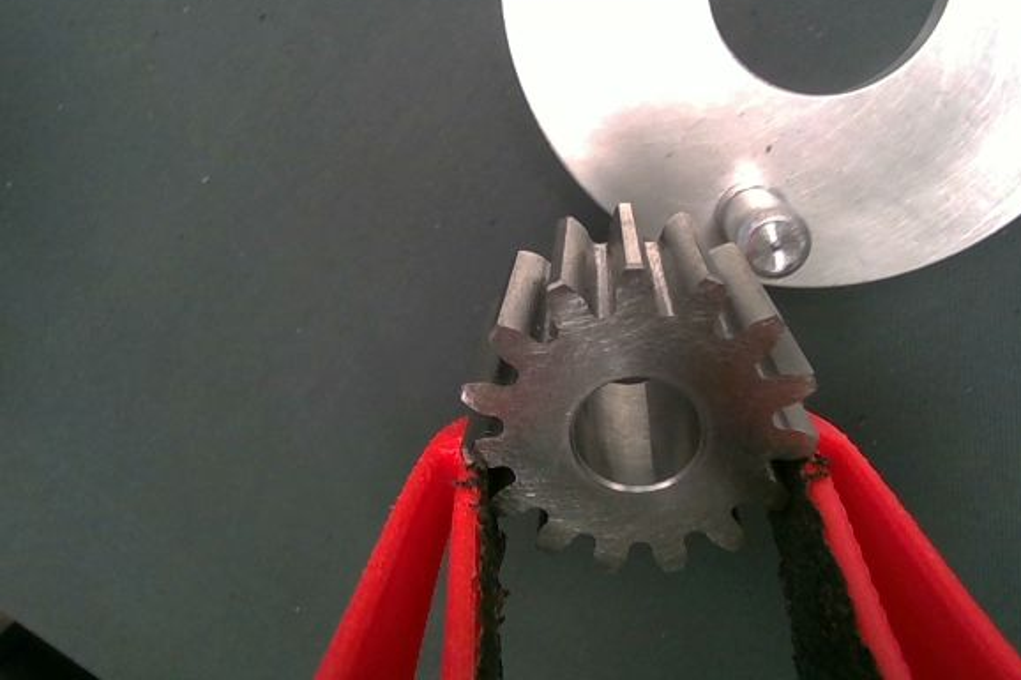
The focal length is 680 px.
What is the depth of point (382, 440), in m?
0.18
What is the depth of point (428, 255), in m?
0.17
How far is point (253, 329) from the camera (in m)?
0.18
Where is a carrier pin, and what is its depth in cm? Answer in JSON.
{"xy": [762, 228], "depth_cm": 13.8}
